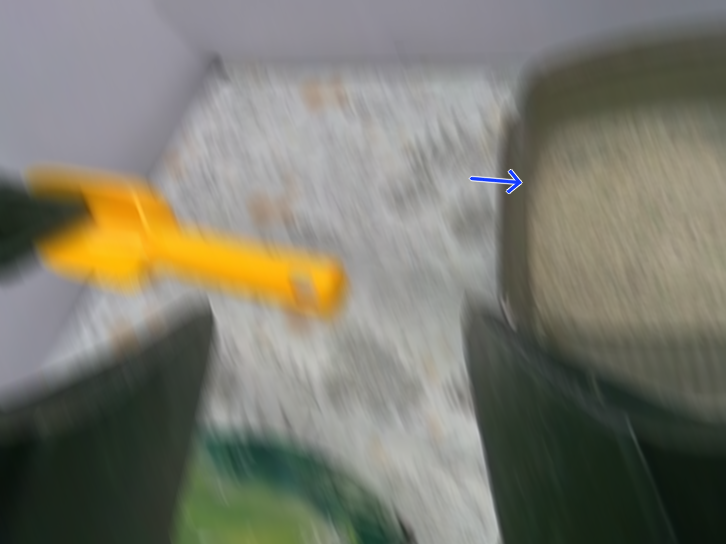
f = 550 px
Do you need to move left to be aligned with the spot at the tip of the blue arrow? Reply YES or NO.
NO
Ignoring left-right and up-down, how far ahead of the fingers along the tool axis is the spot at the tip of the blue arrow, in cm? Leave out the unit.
28.0
